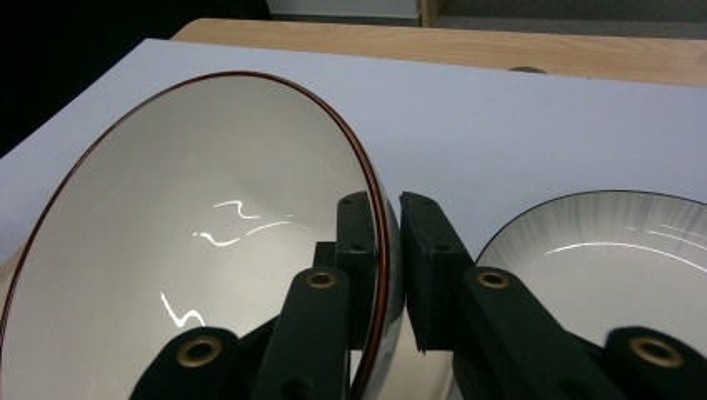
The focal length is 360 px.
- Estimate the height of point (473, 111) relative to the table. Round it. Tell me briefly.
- Relative to the table, the height of point (473, 111) is 0 centimetres.
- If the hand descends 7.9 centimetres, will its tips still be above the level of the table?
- yes
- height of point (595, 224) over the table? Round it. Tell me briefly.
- Point (595, 224) is 2 centimetres above the table.
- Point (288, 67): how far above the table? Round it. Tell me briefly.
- Measured up from the table, point (288, 67) is at 0 centimetres.
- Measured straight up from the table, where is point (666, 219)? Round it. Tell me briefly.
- Point (666, 219) is 2 centimetres above the table.
